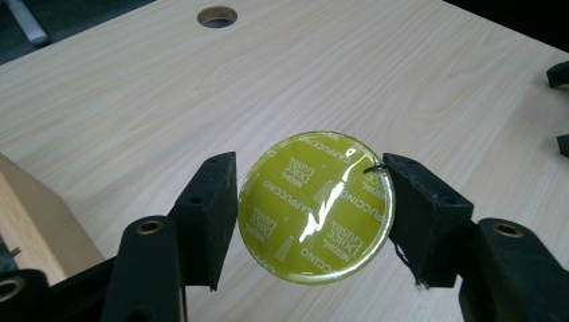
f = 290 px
The spot at (x=380, y=203) lies at roughly 8.7 centimeters from the camera.
Measured from the camera, the spot at (x=380, y=77) sits behind the spot at (x=312, y=148) by 21.2 centimeters.
Taking depth into account, the spot at (x=380, y=77) and the spot at (x=320, y=90) are 7.0 centimeters apart.
The photo places the spot at (x=156, y=160) at a depth of 24.2 centimeters.
